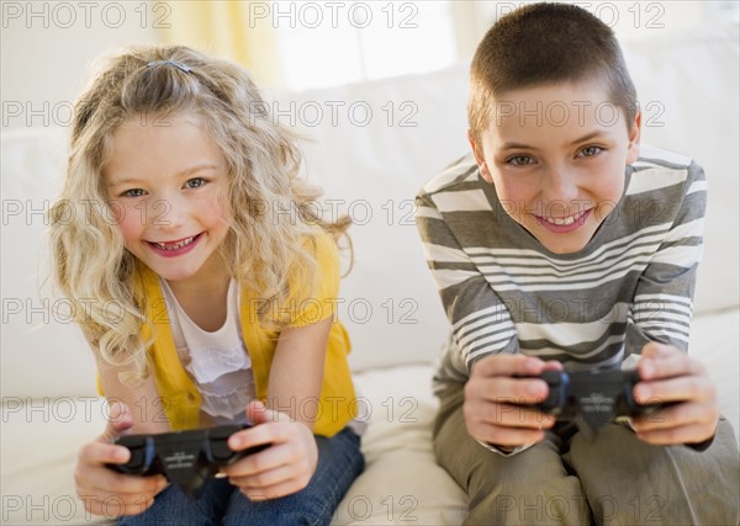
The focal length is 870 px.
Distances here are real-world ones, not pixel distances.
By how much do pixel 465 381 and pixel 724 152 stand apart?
63 cm

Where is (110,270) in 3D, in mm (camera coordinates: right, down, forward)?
(-361, 10, 1203)

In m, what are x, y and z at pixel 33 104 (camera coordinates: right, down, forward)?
(-1.05, -0.50, 2.71)

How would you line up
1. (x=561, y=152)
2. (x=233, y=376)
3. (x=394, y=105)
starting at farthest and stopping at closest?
(x=394, y=105) → (x=233, y=376) → (x=561, y=152)

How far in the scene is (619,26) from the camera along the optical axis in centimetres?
239

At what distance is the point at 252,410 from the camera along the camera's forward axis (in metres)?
1.01

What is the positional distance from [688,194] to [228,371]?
27.3 inches

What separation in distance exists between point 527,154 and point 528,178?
0.03 meters

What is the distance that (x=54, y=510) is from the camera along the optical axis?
119 cm

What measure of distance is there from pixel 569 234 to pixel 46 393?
3.10ft

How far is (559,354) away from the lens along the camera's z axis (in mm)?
1227

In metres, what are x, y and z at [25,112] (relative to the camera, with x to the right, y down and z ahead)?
(-1.05, -0.46, 2.63)

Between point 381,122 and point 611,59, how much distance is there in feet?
1.76

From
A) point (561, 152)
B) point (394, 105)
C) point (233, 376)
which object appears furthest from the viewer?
point (394, 105)

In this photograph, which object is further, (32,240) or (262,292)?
(32,240)

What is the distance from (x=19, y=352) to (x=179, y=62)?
63 centimetres

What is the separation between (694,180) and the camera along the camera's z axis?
118 cm

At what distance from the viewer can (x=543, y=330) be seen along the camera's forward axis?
1.21 m

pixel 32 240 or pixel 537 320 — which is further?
pixel 32 240

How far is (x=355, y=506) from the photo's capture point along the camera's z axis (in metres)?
1.13

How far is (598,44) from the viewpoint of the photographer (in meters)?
1.09

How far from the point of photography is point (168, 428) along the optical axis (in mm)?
1266
